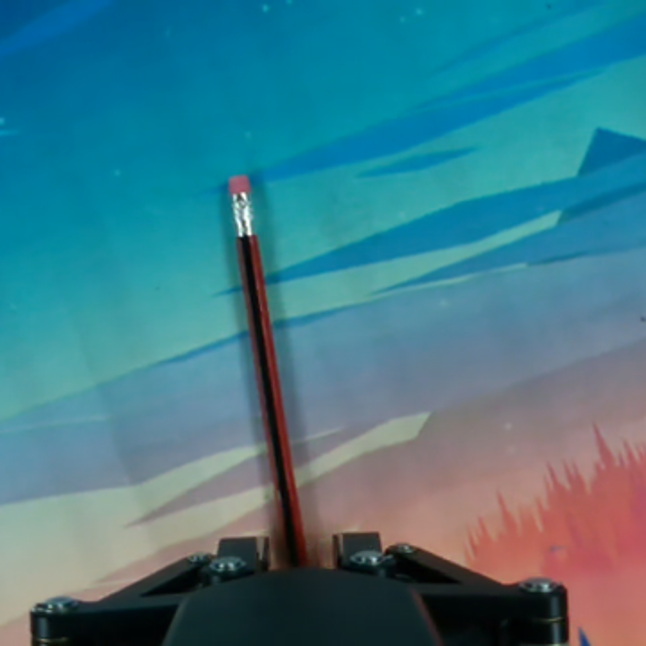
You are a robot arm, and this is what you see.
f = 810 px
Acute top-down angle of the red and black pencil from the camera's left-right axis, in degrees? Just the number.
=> 81
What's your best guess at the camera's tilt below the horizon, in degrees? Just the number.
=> 87
